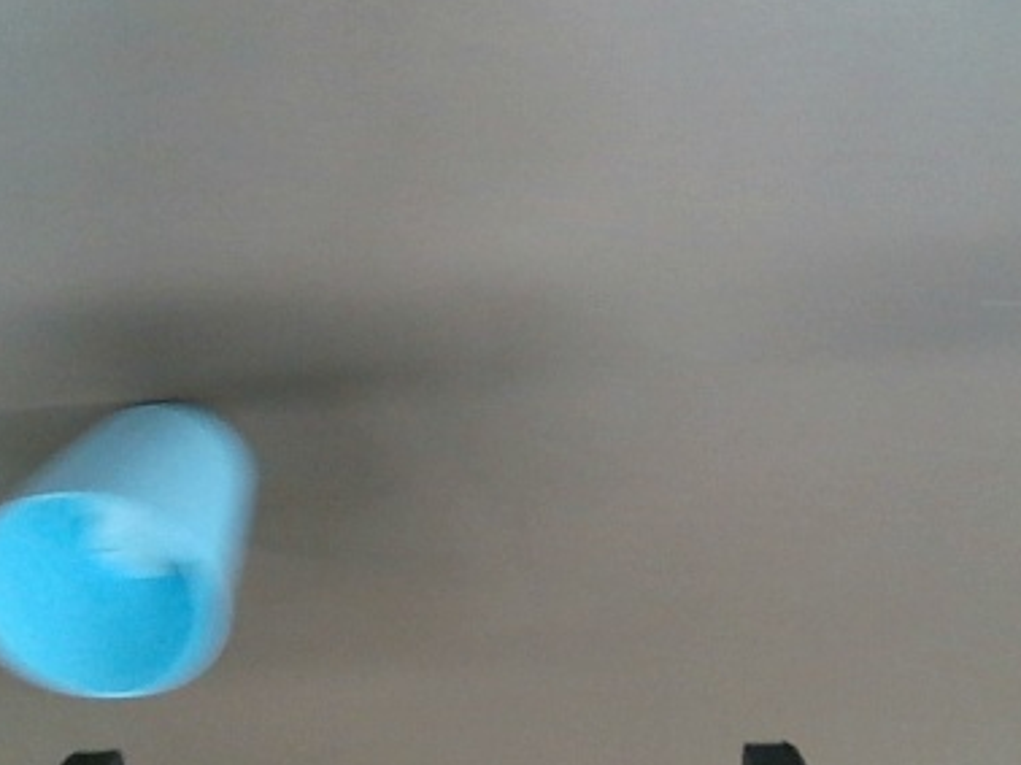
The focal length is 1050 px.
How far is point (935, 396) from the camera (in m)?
0.371
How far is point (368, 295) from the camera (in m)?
0.357
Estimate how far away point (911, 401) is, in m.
0.371
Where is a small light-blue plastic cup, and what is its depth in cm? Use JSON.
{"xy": [98, 579], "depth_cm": 34.9}
